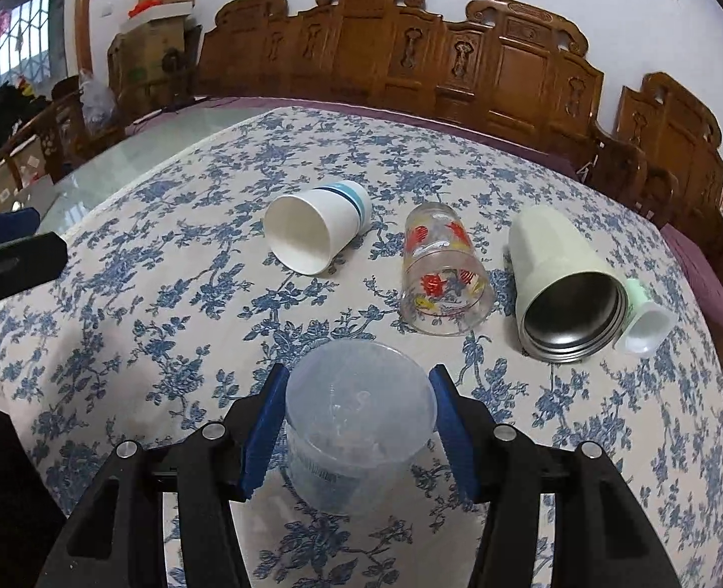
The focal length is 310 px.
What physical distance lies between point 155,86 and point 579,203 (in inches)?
77.85

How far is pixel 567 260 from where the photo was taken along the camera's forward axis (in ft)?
0.574

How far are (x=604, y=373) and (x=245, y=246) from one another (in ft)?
1.172

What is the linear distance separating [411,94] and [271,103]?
618mm

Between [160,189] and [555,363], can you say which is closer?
[555,363]

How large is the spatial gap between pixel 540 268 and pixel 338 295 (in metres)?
0.155

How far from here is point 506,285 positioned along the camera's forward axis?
27.3cm

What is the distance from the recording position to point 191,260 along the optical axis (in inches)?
10.40

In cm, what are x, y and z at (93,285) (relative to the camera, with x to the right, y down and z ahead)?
(-27.7, -0.9, 22.9)

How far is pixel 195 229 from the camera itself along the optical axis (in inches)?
11.79

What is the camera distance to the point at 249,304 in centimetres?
23.4

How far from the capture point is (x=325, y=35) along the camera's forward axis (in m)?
1.062

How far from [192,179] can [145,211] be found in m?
0.091

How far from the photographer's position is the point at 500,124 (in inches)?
39.87

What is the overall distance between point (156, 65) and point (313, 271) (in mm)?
1910

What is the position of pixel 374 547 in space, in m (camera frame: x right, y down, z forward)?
(0.007, 0.136, 0.124)

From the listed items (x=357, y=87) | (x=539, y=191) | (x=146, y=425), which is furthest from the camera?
(x=357, y=87)

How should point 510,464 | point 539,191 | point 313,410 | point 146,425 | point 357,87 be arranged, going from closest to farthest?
point 510,464 < point 313,410 < point 146,425 < point 539,191 < point 357,87

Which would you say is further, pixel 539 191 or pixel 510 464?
pixel 539 191

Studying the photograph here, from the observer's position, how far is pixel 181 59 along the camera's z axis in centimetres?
114.8

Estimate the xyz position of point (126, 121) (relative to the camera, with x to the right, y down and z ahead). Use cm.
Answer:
(-128.1, -94.5, 111.9)

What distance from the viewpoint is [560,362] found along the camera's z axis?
211 millimetres

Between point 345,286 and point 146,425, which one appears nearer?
point 146,425
